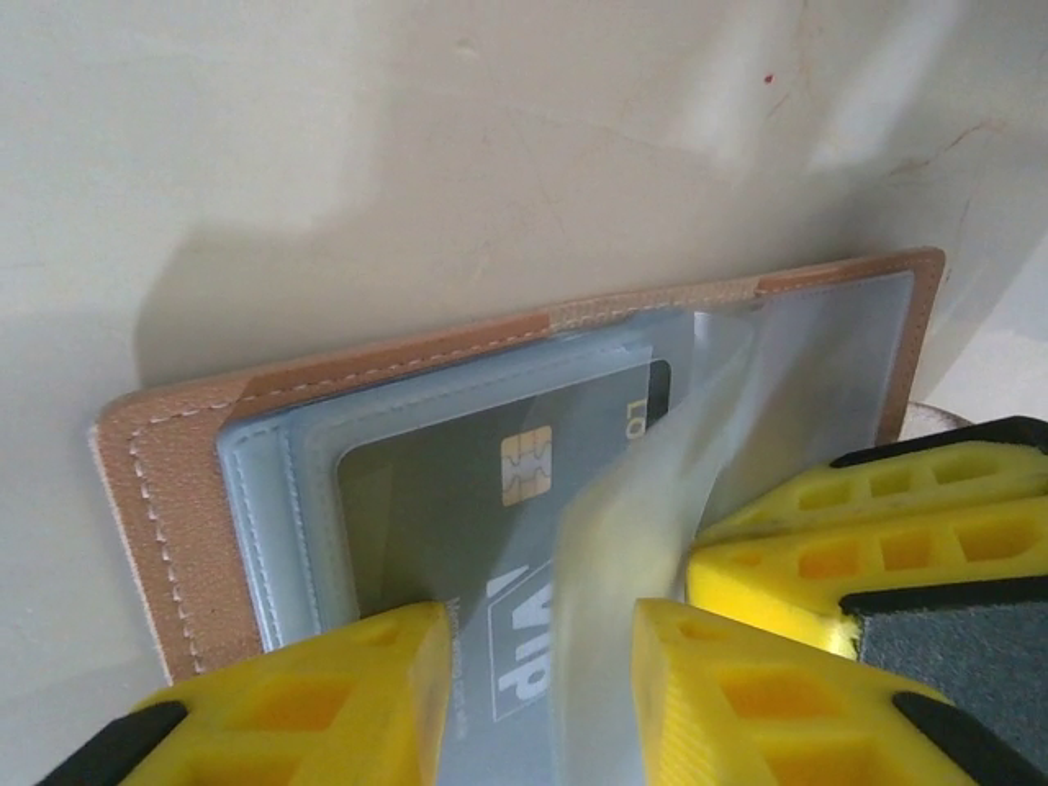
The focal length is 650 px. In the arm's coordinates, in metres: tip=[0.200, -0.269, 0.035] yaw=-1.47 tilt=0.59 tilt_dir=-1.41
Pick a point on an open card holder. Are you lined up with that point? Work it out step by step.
Open card holder: at (180, 492)
Where the gripper would land: (507, 601)
Offset right in the picture ~ -0.038 m
Offset up in the picture ~ 0.030 m
Picture right, in the arm's axes = (cos(yaw), sin(yaw)) = (cos(-1.47), sin(-1.47)) = (0.101, -0.995)
Picture up, in the arm's axes = (-sin(yaw), cos(yaw)) = (0.995, 0.101)
Move = offset right * picture right + offset up * picture up = -0.038 * (0.101, -0.995) + 0.030 * (0.995, 0.101) = (0.026, 0.041) m
Goal = tip + move = (0.200, -0.269) + (0.026, 0.041) = (0.226, -0.228) m
Length of the move = sqrt(0.026**2 + 0.041**2) = 0.049 m
Lined up (within 0.02 m)? 0.049 >= 0.02, so no
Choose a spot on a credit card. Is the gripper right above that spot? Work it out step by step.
Credit card: at (477, 508)
Where the gripper would land: (507, 601)
Offset right in the picture ~ -0.004 m
Offset up in the picture ~ 0.020 m
Picture right, in the arm's axes = (cos(yaw), sin(yaw)) = (cos(-1.47), sin(-1.47)) = (0.101, -0.995)
Picture up, in the arm's axes = (-sin(yaw), cos(yaw)) = (0.995, 0.101)
Move = offset right * picture right + offset up * picture up = -0.004 * (0.101, -0.995) + 0.020 * (0.995, 0.101) = (0.019, 0.006) m
Goal = tip + move = (0.200, -0.269) + (0.019, 0.006) = (0.219, -0.263) m
Length of the move = sqrt(0.019**2 + 0.006**2) = 0.01992 m
Lined up (within 0.02 m)? 0.01992 < 0.02, so yes
